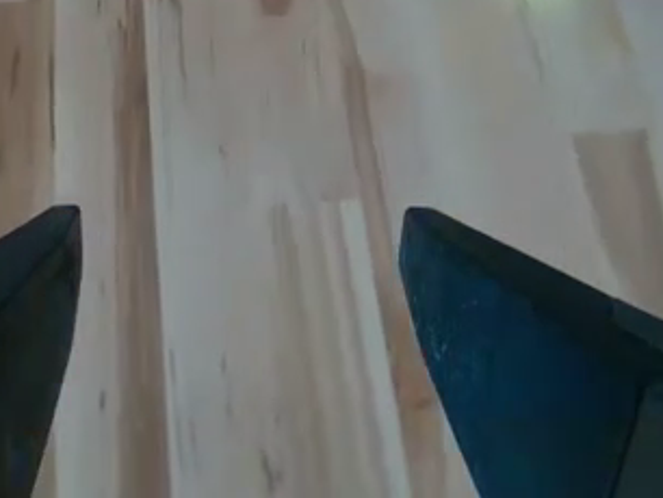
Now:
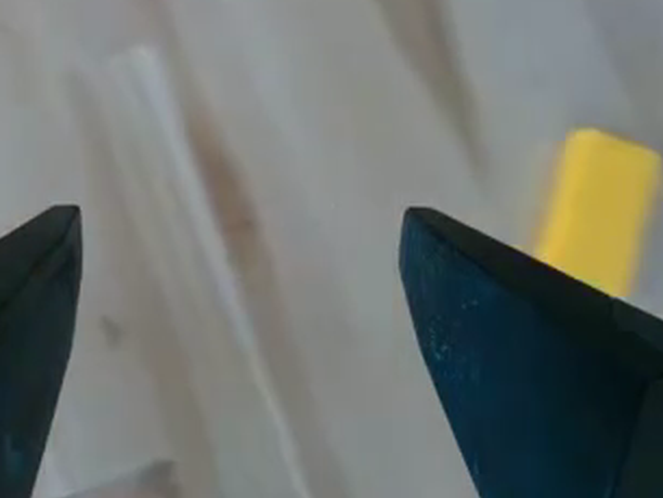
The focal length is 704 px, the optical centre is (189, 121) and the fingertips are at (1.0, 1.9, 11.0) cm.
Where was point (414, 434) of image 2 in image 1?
out of view
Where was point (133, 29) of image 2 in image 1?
[342, 177]
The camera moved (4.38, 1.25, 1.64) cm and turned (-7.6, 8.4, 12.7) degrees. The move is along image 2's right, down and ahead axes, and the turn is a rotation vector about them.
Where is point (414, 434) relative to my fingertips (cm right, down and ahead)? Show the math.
Match in image 1: out of view, so can't triangulate
Depth by eye: about 24.9 cm
Right of the camera: about 8.1 cm
Down from the camera: about 11.2 cm
From the fingertips = (right, down, depth) - fingertips = (8.1, 11.2, 24.9) - (1.0, 1.9, 11.0) = (7.1, 9.3, 13.9) cm
Between the fingers? no
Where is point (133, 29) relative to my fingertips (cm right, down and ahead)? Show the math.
Match in image 1: (342, 177)
Lens distortion: small
With the camera's turn undone = (342, 177) rotated by (7.6, -8.4, -12.7) degrees = (235, 61)
Disparity in x = 235 - 133 = 102 px
Pixels from centre = 235 - 189 = 46 px
Depth = (focal length * move right - pixels from centre * move ahead) / disparity = (704 * 4.38 - 46 * 1.64) / 102 = (3083.52 - 75.44) / 102 = 3008.08 / 102 = 29.5 cm
Right of the camera = (x - centre x) * depth / focal length = (133 - 189) * 29.5 / 704 = -2.3 cm
Down from the camera = (y - centre y) * depth / focal length = (29 - 121) * 29.5 / 704 = -3.9 cm
From the fingertips = (right, down, depth) - fingertips = (-2.3, -3.9, 29.5) - (1.0, 1.9, 11.0) = (-3.3, -5.8, 18.5) cm
Between the fingers? no
